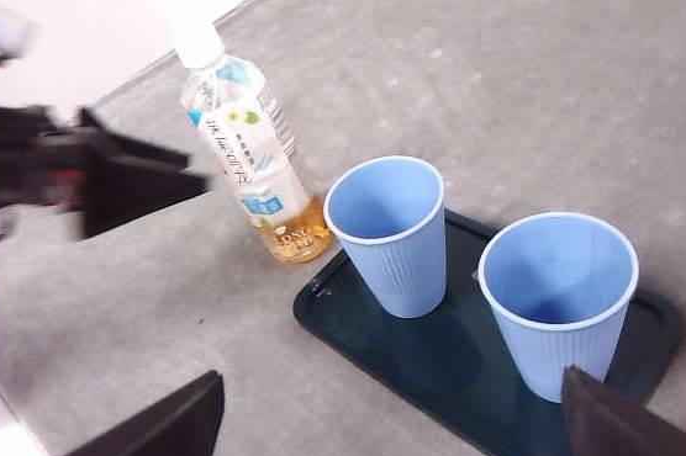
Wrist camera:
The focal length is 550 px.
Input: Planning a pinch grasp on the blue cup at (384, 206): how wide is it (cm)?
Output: Around 7.4 cm, I'd say.
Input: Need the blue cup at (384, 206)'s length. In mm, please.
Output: It comes to about 120 mm.
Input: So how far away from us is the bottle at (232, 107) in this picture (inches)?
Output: About 15.1 in.
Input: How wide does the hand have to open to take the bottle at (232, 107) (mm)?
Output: I'd say 59 mm.
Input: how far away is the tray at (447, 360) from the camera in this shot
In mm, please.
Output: Close to 408 mm.
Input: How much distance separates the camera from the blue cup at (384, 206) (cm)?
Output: Estimated at 42.4 cm.
